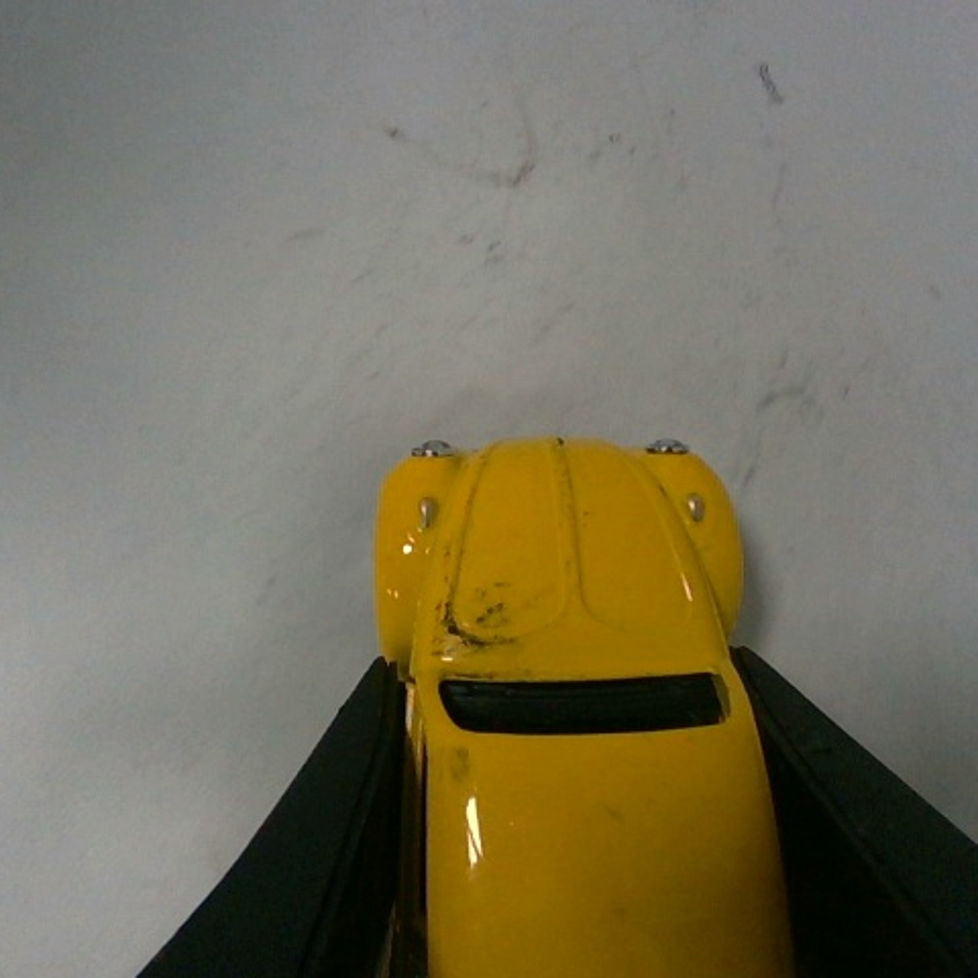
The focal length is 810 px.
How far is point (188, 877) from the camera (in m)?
0.10
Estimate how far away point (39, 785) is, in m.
0.10
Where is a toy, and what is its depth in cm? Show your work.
Location: (567, 695)
Endpoints: (408, 721), (748, 703)
Size in the image = √((748 - 408)² + (721 - 703)²) = 340 px
Real size ≈ 3.5 cm
Depth = focal length · real size / size in the image = 810 · 3.5 / 340 = 8.3 cm
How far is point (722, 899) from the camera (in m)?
0.07
